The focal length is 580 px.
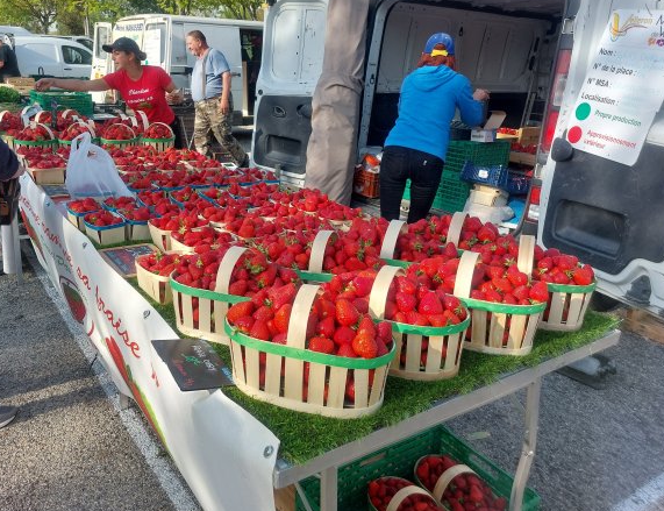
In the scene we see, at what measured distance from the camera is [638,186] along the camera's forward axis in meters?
3.31

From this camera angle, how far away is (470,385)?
6.34 feet

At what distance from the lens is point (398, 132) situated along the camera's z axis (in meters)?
4.40

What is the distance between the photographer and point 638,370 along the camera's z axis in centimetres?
397

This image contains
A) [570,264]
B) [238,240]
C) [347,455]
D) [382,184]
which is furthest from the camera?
[382,184]

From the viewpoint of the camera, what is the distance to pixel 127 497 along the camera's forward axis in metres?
2.72

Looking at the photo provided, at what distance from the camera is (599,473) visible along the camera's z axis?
299 centimetres

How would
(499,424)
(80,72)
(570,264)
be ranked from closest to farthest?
(570,264) → (499,424) → (80,72)

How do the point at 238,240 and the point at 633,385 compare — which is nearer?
the point at 238,240

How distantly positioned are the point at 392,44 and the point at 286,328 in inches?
205

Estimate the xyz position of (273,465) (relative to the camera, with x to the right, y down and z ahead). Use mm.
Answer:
(-155, 558, 1543)

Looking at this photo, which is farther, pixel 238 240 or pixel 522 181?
pixel 522 181

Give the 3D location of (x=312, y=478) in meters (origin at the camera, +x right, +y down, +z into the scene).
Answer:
(-0.08, 0.91, 2.35)

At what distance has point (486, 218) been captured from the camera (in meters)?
5.56

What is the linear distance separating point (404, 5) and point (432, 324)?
16.7 feet

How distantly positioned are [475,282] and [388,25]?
4.68 metres

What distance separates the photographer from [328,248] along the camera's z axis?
2.49 metres

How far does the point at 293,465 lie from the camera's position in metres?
1.57

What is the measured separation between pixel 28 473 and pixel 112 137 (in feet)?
11.5

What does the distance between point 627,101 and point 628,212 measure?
640mm

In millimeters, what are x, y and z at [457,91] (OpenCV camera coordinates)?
(890, -1162, 4076)

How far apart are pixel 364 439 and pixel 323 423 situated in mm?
129

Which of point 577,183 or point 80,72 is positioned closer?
point 577,183
